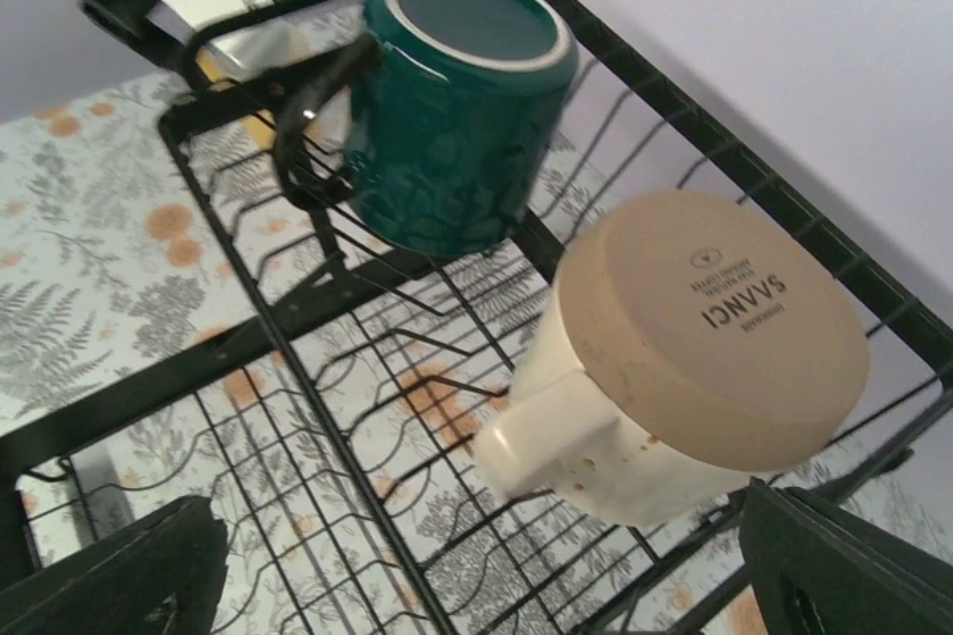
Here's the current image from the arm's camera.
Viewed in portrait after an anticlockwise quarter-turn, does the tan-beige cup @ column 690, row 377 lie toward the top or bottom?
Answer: Top
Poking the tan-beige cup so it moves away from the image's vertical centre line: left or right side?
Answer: Left
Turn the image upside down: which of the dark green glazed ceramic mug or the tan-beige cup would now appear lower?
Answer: The dark green glazed ceramic mug
